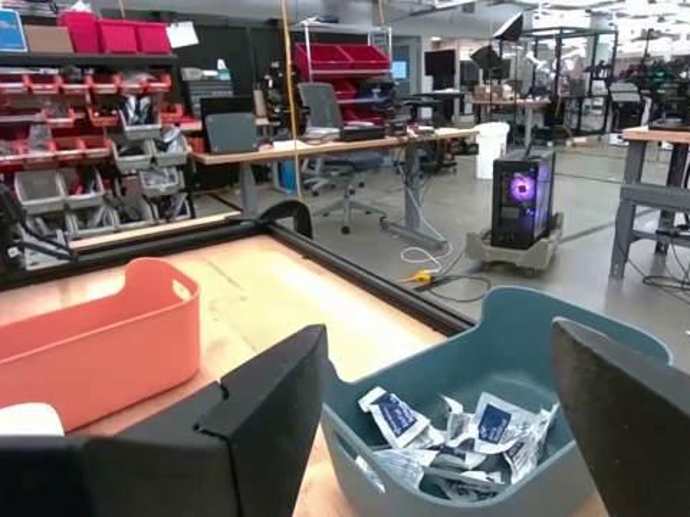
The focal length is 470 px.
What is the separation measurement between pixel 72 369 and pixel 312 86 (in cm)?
346.9

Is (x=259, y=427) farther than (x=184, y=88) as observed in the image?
No

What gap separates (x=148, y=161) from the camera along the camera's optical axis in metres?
2.28

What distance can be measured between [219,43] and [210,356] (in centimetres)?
432.9

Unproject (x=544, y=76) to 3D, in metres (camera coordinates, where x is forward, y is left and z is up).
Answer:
(5.252, -2.352, 2.149)

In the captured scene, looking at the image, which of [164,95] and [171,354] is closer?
[171,354]

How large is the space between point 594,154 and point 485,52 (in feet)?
6.33

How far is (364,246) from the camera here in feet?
11.12

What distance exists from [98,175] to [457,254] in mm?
2113

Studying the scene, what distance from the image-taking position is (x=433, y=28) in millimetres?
5332

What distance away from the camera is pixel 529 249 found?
2.62 metres

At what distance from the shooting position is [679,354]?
182.1 centimetres

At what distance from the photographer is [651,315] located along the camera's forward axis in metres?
2.14

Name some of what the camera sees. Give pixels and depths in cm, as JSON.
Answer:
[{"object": "teal plastic tray", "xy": [512, 342], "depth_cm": 36.7}]

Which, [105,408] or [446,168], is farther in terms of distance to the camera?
[446,168]

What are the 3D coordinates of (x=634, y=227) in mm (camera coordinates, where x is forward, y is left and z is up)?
(2668, -1777, 190)

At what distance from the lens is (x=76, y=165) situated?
2.27 m

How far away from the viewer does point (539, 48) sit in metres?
5.21
